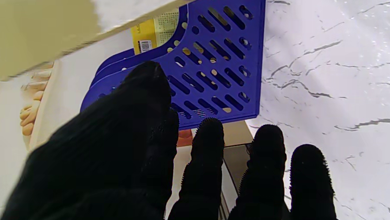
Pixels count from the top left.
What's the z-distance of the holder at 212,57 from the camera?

Its depth is about 39.0 cm.

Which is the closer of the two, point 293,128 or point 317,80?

That would be point 317,80.

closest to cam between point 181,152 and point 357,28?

point 357,28

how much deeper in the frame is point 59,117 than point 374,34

Just about 51.9 cm.

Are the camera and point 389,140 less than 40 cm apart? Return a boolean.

True

